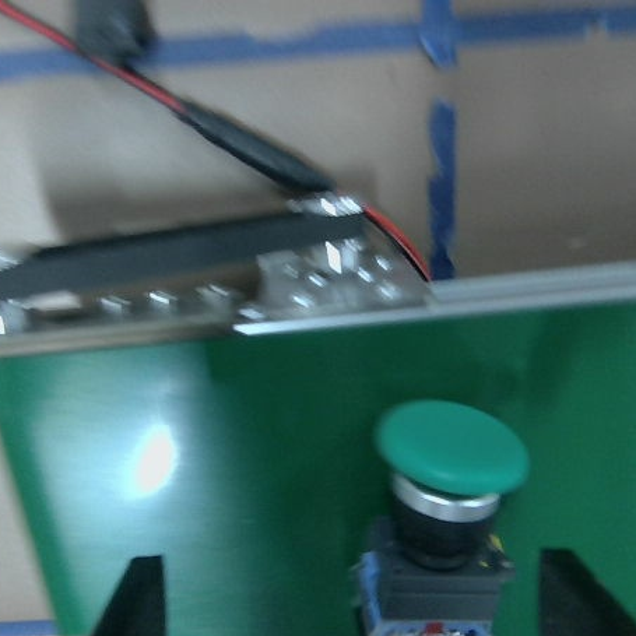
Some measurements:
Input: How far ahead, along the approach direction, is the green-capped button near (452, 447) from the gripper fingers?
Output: 0.024 metres
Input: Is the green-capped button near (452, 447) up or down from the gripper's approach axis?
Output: up
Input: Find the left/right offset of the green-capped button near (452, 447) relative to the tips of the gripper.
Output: 0.031 metres right
